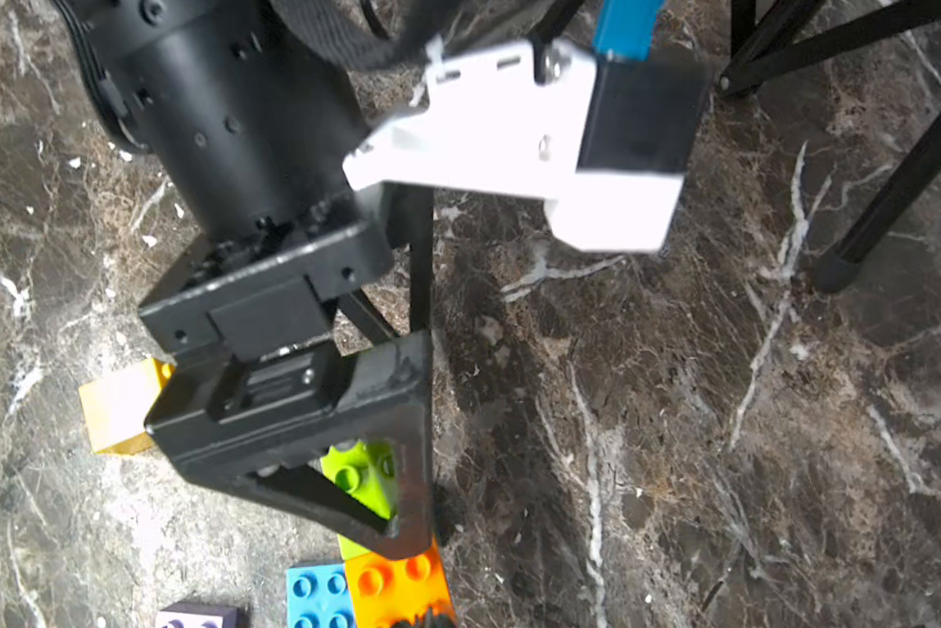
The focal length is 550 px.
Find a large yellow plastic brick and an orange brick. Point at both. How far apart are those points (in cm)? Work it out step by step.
Large yellow plastic brick: pixel (117, 401), depth: about 26.9 cm
Orange brick: pixel (395, 589), depth: about 18.3 cm
Gap across the image: about 14.6 cm
Depth gap = 26.9 - 18.3 = 8.6 cm
Distance = sqrt(gap across the image^2 + depth gap^2) = sqrt(14.6^2 + 8.6^2) = 16.9 cm
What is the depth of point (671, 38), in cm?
33.4
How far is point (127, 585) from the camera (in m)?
0.280
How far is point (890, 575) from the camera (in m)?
0.266
